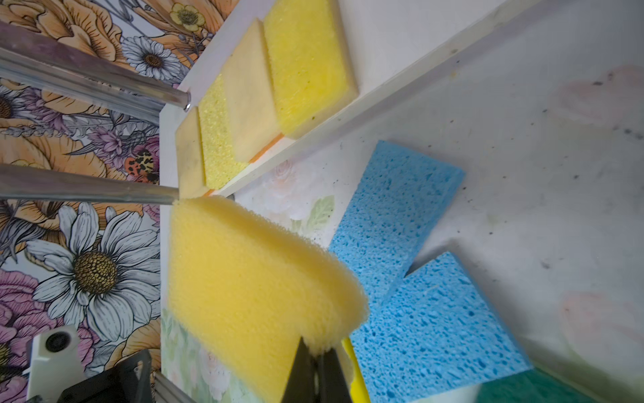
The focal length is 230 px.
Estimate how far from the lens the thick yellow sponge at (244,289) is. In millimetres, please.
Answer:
100
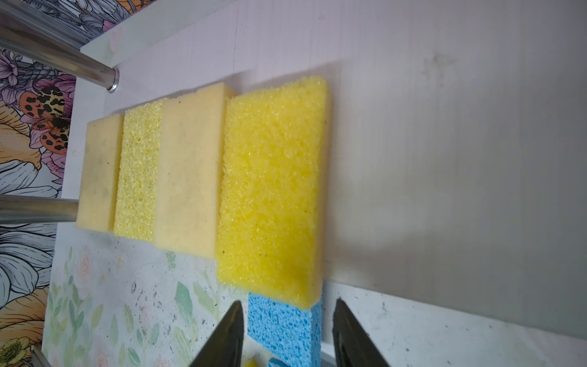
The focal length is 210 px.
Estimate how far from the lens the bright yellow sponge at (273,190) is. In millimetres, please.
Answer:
121
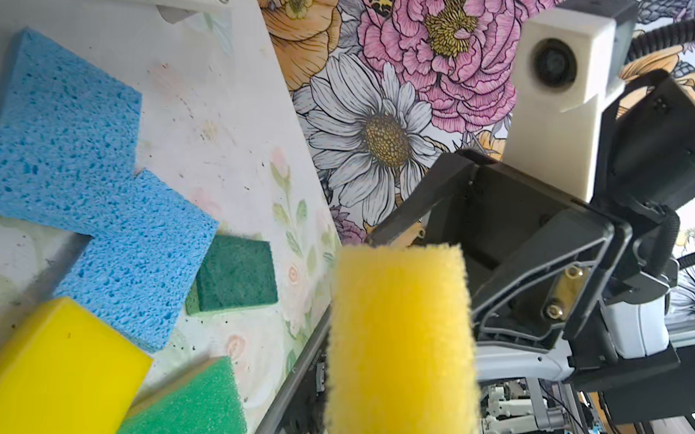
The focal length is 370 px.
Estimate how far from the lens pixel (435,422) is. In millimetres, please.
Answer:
59
